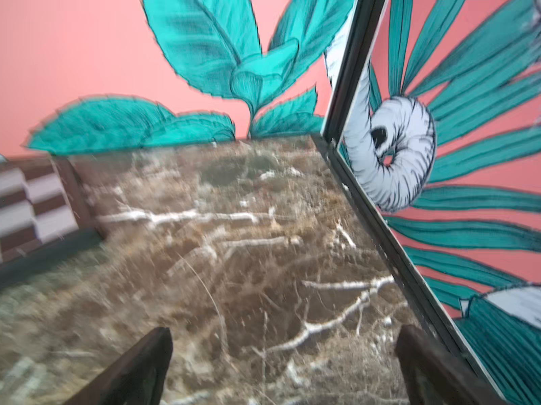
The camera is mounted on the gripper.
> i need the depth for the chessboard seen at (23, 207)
0.262 m.
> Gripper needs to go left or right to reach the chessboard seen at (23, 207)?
Left.
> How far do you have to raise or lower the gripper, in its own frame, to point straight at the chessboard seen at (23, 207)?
Down by 0.028 m.
